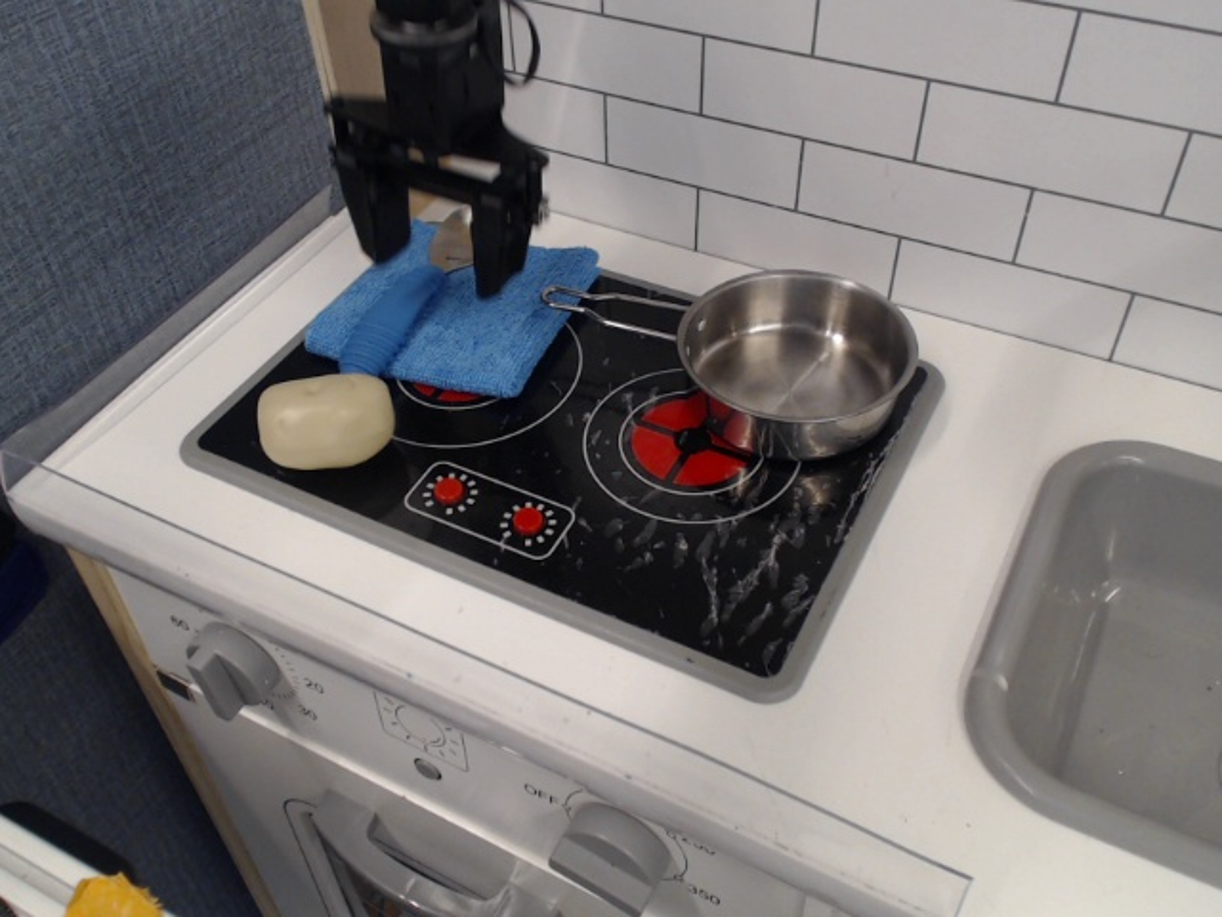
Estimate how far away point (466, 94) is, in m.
0.455
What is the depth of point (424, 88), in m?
0.441
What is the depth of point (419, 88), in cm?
44.3
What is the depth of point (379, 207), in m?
0.498
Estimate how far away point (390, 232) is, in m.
0.512
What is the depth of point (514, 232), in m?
0.473
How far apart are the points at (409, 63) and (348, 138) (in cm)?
5.8
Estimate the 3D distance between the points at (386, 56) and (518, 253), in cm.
9.8
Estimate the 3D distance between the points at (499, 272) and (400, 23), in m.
0.103
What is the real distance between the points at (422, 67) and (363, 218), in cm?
8.2
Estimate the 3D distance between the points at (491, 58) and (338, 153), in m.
0.075
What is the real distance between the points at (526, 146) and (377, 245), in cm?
8.8
